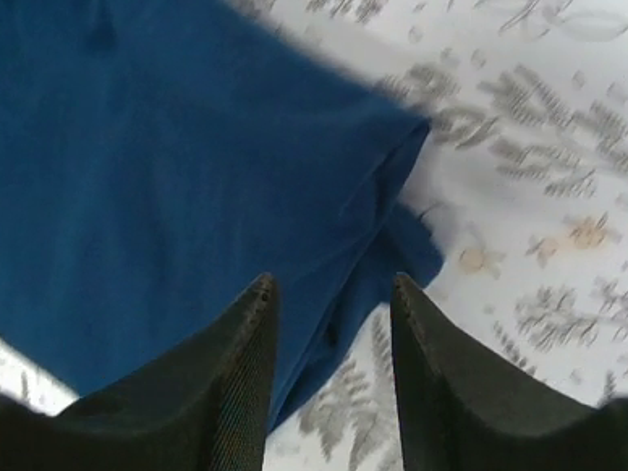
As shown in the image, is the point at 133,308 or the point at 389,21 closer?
the point at 389,21

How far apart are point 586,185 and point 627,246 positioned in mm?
25

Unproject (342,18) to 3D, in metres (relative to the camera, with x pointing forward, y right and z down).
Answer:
(0.235, 0.011, -0.082)

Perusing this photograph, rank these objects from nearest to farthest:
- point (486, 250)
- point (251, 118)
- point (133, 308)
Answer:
point (251, 118) < point (486, 250) < point (133, 308)

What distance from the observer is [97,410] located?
0.075 meters

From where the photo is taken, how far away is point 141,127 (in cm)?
24.5

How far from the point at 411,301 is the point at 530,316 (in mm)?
127

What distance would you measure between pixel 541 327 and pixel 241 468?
16.7 cm

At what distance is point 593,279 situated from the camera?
22.1 centimetres

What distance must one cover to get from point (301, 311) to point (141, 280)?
69mm

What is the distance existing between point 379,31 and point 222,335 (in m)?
0.161

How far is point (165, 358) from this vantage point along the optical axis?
95mm

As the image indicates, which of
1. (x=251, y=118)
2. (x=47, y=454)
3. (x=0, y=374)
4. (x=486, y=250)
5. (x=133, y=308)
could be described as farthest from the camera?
(x=0, y=374)

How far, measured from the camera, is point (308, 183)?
20.8 cm

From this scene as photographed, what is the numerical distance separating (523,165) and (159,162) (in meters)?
0.135

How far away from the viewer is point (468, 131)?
0.743 ft

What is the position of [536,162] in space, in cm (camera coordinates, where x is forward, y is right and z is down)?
(22.0, 7.8, -2.6)

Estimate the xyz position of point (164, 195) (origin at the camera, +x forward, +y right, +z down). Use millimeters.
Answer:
(246, -57, -16)

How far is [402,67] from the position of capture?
23.1cm

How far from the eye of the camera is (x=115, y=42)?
23.0 centimetres

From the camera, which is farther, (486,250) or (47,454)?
(486,250)

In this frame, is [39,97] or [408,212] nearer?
[408,212]

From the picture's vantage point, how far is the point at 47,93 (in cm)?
26.2
